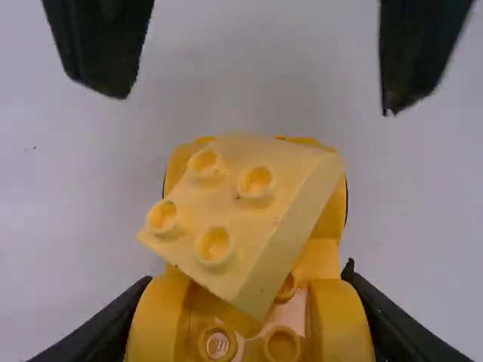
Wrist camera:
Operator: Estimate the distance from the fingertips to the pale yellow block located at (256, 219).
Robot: approx 1.6in
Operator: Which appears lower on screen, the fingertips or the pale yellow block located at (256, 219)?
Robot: the fingertips
